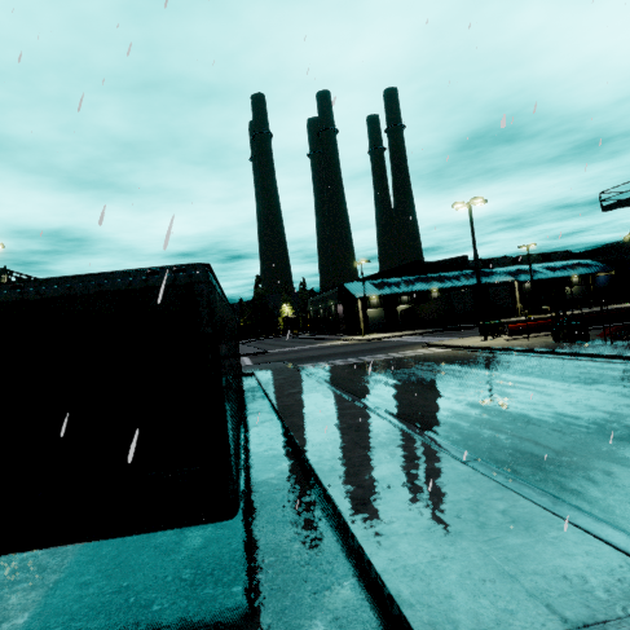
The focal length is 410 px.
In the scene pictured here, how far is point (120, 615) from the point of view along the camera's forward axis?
4749mm

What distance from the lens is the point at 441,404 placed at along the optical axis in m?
13.4

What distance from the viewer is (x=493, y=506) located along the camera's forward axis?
5842 mm

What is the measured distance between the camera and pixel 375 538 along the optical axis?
5.22 m

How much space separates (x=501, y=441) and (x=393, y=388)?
767 cm

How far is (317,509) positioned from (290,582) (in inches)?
80.4

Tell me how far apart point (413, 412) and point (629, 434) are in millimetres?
5077

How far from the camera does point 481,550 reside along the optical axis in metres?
4.82

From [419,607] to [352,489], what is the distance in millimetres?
2839

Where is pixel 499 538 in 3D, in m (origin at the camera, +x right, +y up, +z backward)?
(2.15, -2.65, -5.03)

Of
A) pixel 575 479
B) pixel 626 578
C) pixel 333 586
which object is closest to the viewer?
pixel 626 578

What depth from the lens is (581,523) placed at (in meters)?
5.21

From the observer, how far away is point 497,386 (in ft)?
50.5

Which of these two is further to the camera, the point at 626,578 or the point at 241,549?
the point at 241,549

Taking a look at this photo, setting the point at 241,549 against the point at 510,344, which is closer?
the point at 241,549

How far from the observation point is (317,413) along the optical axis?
12.6 meters

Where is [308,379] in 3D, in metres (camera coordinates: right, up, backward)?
(-0.39, -3.23, -20.18)

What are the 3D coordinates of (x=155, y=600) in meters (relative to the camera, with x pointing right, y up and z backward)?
(-2.01, -3.61, -4.98)

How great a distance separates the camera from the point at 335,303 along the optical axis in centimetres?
6967

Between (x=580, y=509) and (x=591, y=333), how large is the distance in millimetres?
27886

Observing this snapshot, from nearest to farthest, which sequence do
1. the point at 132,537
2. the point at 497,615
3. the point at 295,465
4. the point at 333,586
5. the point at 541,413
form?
1. the point at 497,615
2. the point at 333,586
3. the point at 132,537
4. the point at 295,465
5. the point at 541,413

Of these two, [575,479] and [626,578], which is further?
[575,479]

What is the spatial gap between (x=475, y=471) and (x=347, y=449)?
8.71ft
